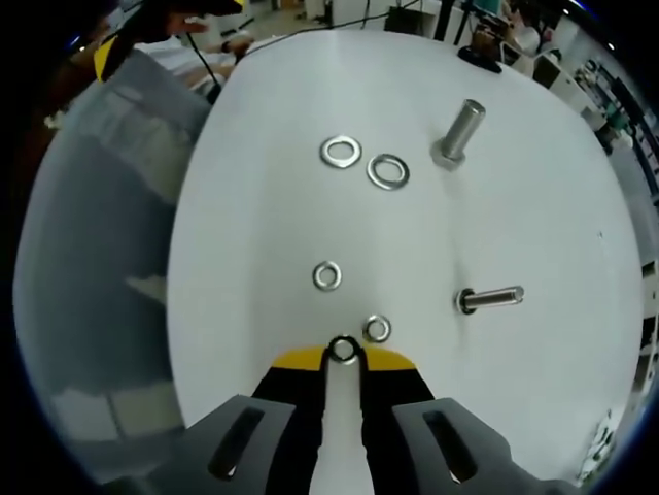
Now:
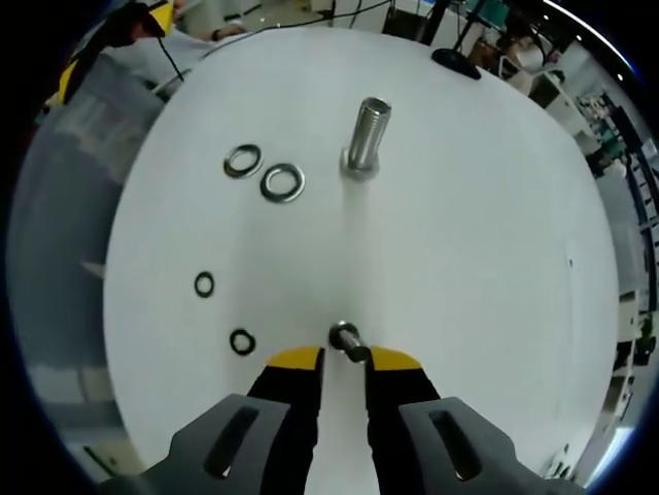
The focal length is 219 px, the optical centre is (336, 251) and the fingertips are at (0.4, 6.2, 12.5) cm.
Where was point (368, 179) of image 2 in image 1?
[456, 168]
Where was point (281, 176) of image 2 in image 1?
[386, 166]
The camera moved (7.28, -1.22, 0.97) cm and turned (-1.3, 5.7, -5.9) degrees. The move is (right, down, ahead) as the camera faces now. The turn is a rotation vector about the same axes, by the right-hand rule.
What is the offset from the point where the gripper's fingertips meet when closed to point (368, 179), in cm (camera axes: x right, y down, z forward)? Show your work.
Match in image 1: (456, 168)
Lens distortion: too large to triangulate
Depth ~ 16.4 cm
Right of the camera ~ 2.5 cm
Down from the camera ~ -5.6 cm
Offset = (right, down, depth) - fingertips = (2.5, -5.6, 16.4) - (0.4, 6.2, 12.5) = (2.1, -11.8, 3.9) cm
Would the fingertips close on that exact spot? no
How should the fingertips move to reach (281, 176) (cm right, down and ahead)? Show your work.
Match in image 1: (386, 166)
Lens distortion: too large to triangulate
Depth ~ 15.9 cm
Right of the camera ~ -4.3 cm
Down from the camera ~ -5.8 cm
Offset = (right, down, depth) - fingertips = (-4.3, -5.8, 15.9) - (0.4, 6.2, 12.5) = (-4.7, -12.0, 3.4) cm
Would the fingertips close on that exact spot? no
